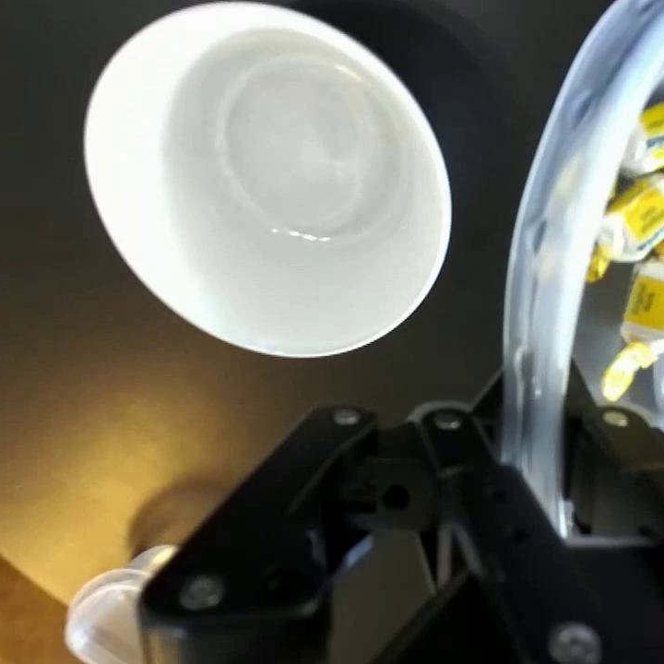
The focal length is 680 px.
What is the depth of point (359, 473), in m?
0.112
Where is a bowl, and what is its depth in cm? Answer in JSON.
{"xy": [315, 304], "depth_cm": 35.1}
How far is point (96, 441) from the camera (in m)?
0.521
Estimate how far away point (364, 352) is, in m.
0.428
